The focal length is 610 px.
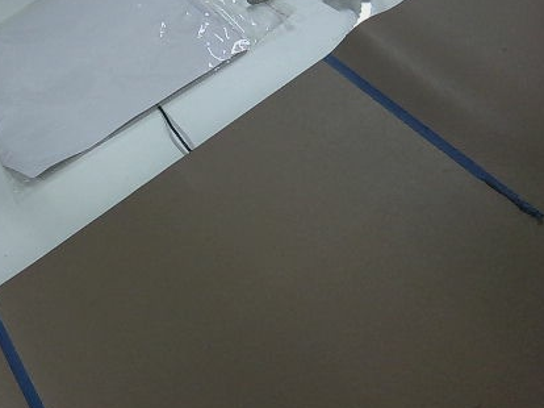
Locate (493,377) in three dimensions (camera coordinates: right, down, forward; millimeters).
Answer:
(155, 121, 453)

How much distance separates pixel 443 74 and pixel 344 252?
207 millimetres

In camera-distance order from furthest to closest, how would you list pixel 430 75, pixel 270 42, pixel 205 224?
pixel 270 42 > pixel 430 75 > pixel 205 224

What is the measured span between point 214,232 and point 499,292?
23.2 centimetres

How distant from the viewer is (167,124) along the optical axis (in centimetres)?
73.7

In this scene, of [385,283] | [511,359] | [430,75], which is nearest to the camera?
[511,359]

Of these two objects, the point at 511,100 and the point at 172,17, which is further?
the point at 172,17

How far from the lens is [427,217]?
0.520m

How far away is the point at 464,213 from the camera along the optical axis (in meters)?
0.518

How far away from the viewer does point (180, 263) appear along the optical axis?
1.727 ft

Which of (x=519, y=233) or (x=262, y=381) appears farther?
(x=519, y=233)

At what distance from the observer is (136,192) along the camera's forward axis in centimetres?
56.8

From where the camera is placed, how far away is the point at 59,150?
0.732m

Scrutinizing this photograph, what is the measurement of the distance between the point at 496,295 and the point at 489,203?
0.080 m

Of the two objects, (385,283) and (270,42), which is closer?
(385,283)

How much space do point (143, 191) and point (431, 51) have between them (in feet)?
1.016

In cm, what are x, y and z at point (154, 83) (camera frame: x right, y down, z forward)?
(-15.1, -15.4, 76.9)

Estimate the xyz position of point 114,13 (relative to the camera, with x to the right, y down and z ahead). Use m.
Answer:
(-0.223, -0.271, 0.844)

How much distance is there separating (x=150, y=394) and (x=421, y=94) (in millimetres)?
359

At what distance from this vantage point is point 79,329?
50.7 cm

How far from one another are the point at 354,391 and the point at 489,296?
0.411 feet

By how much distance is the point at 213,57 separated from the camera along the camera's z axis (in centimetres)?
78.0

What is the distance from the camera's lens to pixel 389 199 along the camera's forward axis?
533 millimetres
